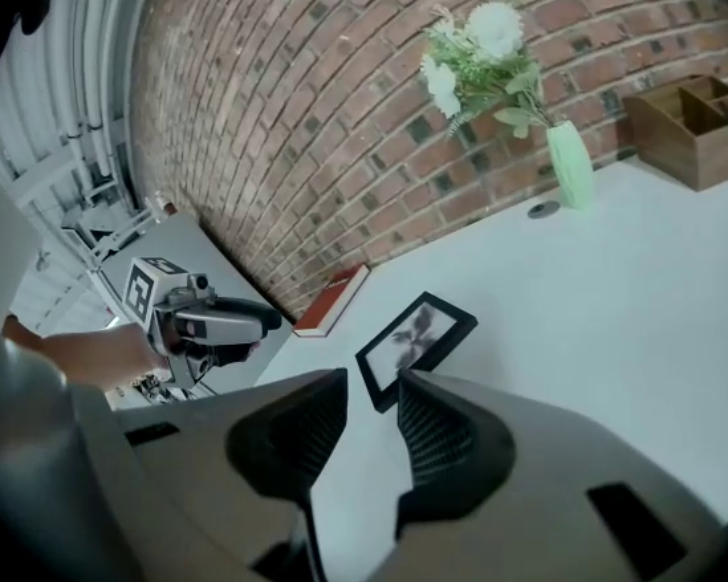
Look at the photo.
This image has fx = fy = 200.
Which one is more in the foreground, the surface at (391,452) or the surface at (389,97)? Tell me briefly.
Looks like the surface at (391,452).
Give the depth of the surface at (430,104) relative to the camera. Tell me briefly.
It's roughly 26.9 centimetres from the lens.
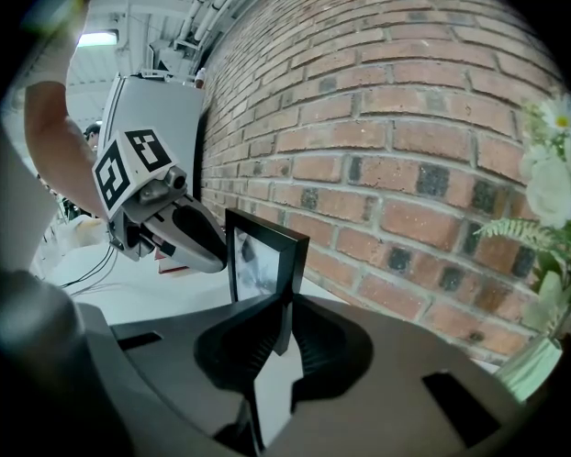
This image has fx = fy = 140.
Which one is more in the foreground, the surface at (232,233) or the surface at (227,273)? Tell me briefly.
Looks like the surface at (232,233).
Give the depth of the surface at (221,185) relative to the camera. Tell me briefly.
It's roughly 57.3 centimetres from the lens.
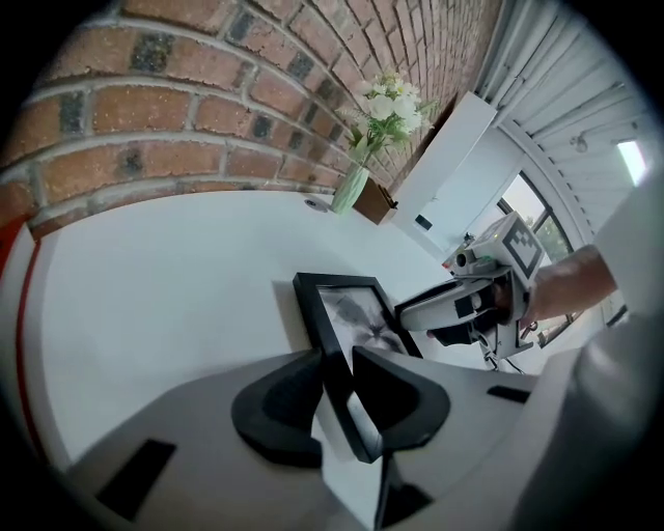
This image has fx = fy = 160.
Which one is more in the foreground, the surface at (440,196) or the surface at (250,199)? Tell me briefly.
Looks like the surface at (250,199).
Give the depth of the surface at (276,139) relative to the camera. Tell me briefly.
It's roughly 21.9 centimetres from the lens.
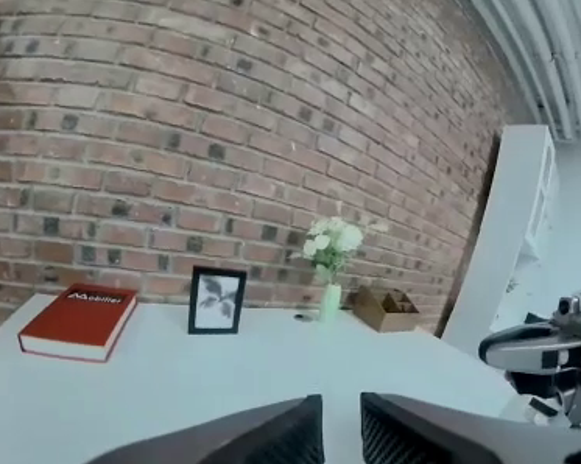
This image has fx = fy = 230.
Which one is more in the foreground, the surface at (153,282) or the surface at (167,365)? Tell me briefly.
Looks like the surface at (167,365).
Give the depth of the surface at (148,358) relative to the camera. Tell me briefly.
It's roughly 36.3 centimetres from the lens.
